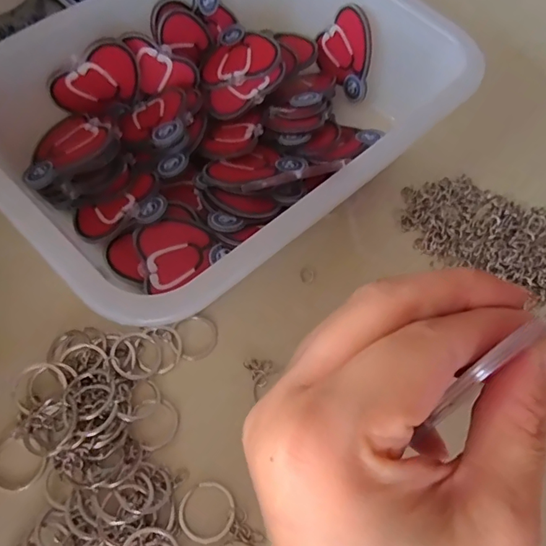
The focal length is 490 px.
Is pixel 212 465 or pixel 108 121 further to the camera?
pixel 108 121

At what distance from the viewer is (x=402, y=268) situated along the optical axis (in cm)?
27.5

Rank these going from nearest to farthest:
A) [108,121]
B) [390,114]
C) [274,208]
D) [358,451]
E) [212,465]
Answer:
[358,451]
[212,465]
[274,208]
[108,121]
[390,114]

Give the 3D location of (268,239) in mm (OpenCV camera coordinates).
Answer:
(-2, -14, 213)

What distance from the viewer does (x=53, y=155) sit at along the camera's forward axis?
0.274 metres

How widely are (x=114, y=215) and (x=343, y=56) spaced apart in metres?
0.181

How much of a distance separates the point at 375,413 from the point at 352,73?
0.900 feet

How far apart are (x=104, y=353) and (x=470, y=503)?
0.588 ft

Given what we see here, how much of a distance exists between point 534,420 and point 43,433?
0.661 feet

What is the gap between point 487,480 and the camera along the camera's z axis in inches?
4.42

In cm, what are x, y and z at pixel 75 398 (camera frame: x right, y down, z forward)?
(-9.0, 5.8, 22.4)

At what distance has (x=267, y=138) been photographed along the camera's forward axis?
295 mm

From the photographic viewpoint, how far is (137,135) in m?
0.288

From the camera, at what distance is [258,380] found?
0.799ft

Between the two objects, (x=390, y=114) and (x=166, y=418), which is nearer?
(x=166, y=418)

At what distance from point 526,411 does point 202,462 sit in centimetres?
15.2

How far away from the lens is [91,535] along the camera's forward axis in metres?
0.202

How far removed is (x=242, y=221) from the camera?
255mm

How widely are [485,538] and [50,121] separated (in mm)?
290

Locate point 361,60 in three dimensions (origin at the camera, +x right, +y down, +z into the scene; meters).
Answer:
(0.056, -0.134, 0.316)

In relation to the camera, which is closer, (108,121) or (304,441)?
(304,441)

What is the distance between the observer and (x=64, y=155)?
26.9 cm

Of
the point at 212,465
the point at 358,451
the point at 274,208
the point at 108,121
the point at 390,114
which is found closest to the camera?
the point at 358,451
